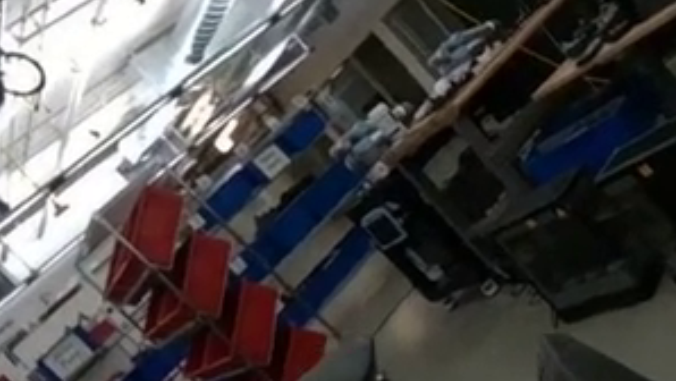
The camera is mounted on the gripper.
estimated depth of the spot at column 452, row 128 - 365.7 cm
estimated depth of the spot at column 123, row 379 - 425.7 cm
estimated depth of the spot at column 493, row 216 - 324.6 cm
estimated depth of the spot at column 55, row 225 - 462.0 cm
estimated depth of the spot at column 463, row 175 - 383.4 cm
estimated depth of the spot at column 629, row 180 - 237.7 cm
